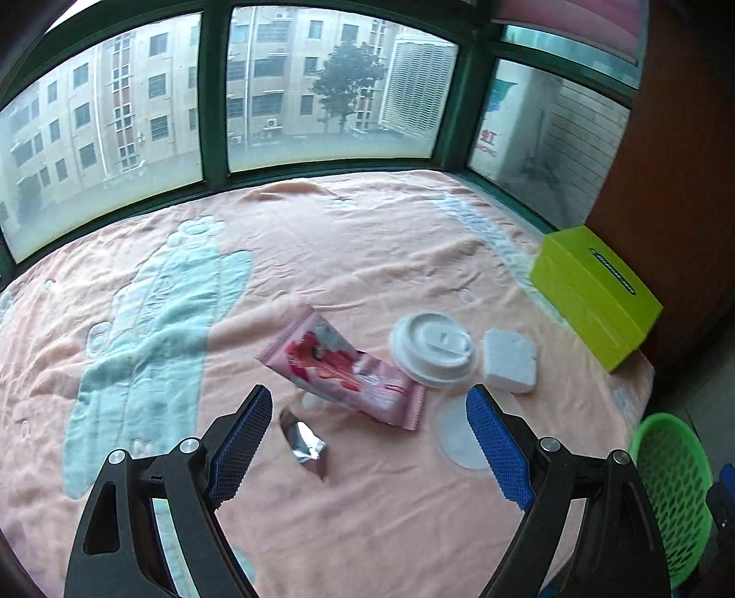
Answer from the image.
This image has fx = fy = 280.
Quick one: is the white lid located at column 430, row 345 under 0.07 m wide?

Nope.

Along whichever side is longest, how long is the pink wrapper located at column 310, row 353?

~0.135 m.

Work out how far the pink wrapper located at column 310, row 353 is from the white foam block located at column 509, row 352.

~0.194 m.

